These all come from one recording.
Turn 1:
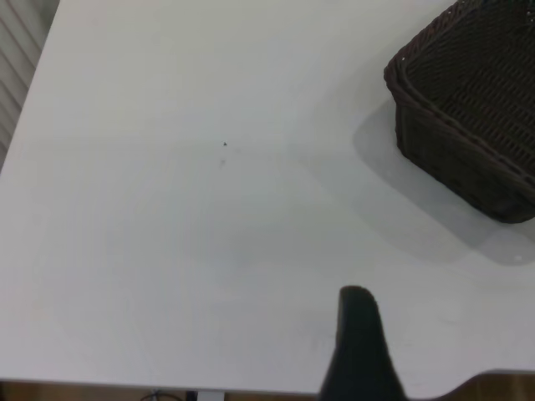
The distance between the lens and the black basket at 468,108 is 19.8 inches.
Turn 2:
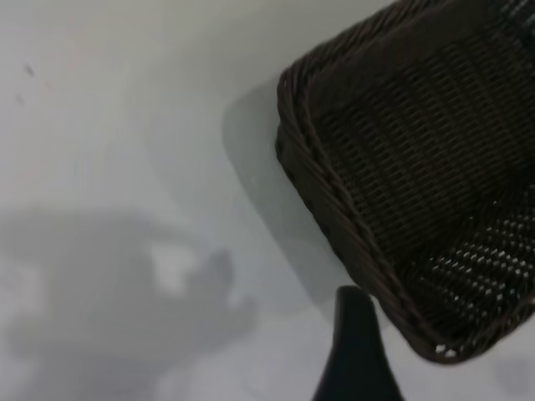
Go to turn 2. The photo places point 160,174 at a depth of 13.7 inches.
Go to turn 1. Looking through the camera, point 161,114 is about 20.8 inches away.
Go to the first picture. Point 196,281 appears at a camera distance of 17.5 inches.
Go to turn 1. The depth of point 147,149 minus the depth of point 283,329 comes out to 3.4 inches.
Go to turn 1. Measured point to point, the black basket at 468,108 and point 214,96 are 10.0 inches apart.
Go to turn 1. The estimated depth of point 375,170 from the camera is 19.3 inches.
